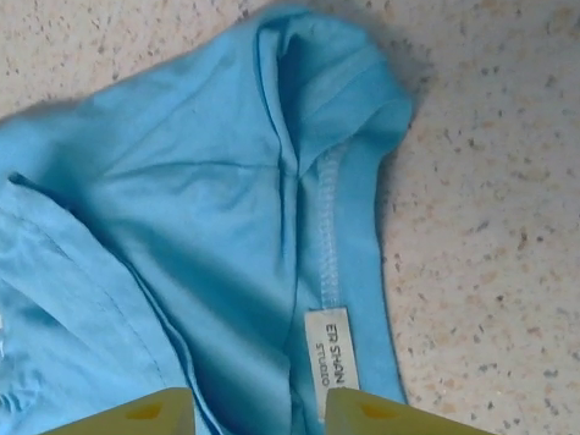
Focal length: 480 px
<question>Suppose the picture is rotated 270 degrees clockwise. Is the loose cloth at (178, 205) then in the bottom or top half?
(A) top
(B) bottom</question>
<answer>(B) bottom</answer>
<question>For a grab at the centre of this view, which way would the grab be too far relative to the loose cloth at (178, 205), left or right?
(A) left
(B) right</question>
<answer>(B) right</answer>
